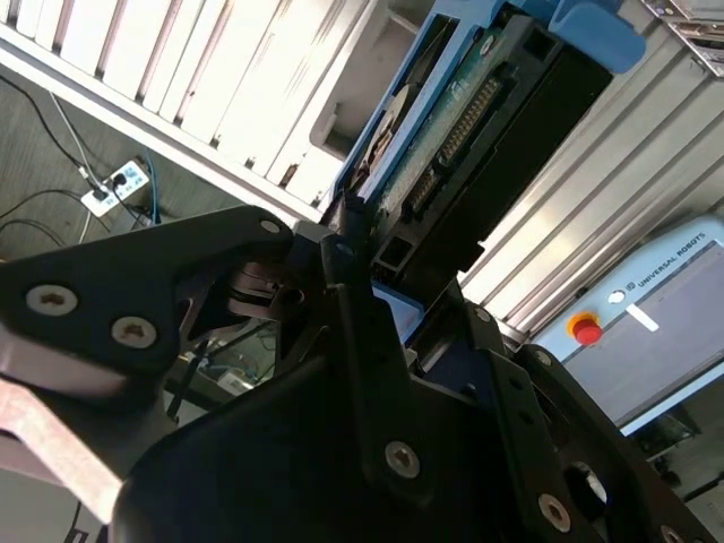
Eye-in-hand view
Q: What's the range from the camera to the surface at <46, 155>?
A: 1.331 m.
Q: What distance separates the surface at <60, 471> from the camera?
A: 0.062 m.
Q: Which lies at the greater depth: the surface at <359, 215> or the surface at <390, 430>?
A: The surface at <359, 215>.
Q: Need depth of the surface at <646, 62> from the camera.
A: 0.407 m.
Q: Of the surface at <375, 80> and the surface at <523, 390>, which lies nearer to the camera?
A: The surface at <523, 390>.
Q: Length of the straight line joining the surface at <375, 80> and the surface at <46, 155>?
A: 1.334 m.
